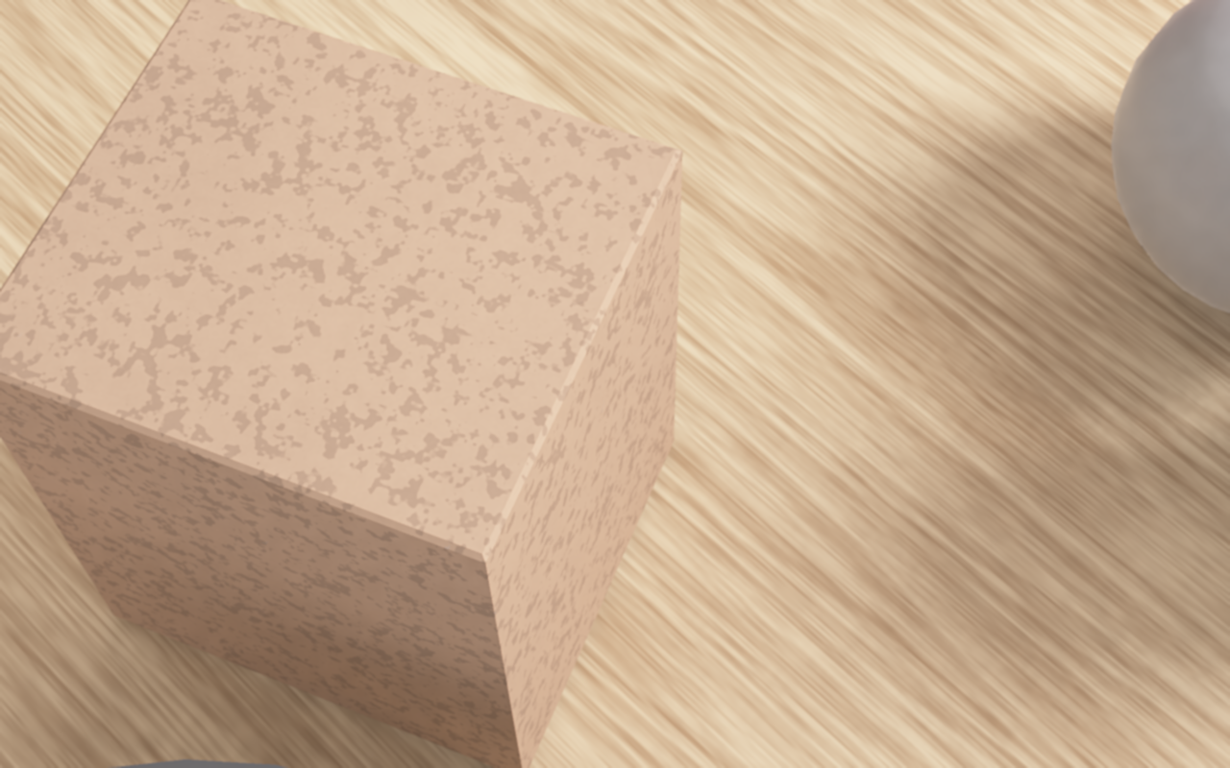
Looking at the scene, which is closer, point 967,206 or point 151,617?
point 151,617

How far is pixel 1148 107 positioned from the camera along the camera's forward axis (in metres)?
0.352

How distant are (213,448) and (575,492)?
0.194 ft

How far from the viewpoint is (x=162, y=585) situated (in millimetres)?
327

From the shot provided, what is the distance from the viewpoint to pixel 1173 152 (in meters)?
0.346

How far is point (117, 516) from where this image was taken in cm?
30.4

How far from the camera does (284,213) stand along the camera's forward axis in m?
0.283

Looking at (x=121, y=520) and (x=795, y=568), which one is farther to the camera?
(x=795, y=568)

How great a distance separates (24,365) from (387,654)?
75 mm

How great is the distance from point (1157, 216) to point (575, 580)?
12.6 cm

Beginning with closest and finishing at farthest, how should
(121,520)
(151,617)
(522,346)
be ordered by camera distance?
(522,346), (121,520), (151,617)

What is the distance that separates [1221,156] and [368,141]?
150 mm

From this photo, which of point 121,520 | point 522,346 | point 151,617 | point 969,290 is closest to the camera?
point 522,346

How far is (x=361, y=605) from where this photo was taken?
11.55 inches

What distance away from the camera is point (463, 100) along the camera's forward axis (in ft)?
0.960

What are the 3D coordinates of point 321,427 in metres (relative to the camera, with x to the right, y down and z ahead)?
(-0.040, 0.006, 0.266)

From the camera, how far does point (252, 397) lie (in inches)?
10.58

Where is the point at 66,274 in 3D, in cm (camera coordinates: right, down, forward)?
(-7.8, -1.6, 27.9)

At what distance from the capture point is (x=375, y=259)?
0.916 ft

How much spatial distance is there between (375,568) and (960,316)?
0.506ft

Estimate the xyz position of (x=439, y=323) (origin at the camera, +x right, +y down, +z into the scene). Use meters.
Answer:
(-0.025, -0.009, 0.274)

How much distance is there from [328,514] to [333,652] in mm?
62
